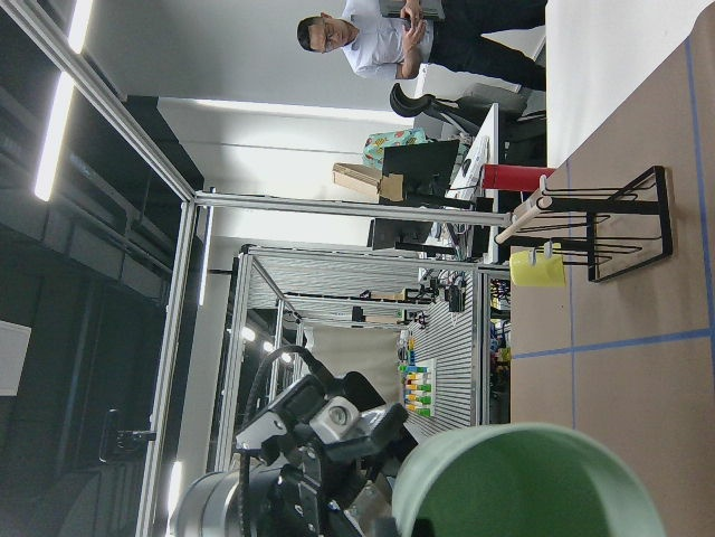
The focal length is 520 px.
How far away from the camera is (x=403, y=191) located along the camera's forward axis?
2.362 metres

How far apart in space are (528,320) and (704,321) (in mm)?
651

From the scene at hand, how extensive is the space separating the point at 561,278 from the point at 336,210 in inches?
29.23

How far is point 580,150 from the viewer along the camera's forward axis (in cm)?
103.4

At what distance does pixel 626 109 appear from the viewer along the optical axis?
0.853m

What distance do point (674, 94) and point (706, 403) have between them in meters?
0.418

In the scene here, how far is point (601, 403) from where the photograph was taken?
0.880m

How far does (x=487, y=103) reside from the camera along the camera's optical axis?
2.623 m

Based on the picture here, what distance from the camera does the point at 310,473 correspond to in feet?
0.831

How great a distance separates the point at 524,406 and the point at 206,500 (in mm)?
1053

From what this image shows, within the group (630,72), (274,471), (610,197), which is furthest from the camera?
(630,72)

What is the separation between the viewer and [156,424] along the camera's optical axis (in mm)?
1294

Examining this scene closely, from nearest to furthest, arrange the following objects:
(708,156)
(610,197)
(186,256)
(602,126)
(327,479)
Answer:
(327,479)
(708,156)
(610,197)
(602,126)
(186,256)

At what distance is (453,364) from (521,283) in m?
1.505

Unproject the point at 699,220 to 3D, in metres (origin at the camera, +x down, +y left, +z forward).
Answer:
(-0.058, -0.431, 0.648)

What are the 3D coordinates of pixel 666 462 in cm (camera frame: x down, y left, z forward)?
(26.2, -41.4, 68.8)

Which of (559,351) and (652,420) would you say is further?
(559,351)

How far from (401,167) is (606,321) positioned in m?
1.476

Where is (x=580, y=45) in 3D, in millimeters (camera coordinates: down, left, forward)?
(-566, -569, 1315)

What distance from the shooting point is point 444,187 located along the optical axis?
236.7 centimetres

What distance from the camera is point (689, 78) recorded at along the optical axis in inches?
27.00

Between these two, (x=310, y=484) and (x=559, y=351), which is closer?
(x=310, y=484)

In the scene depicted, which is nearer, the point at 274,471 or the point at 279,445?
the point at 279,445
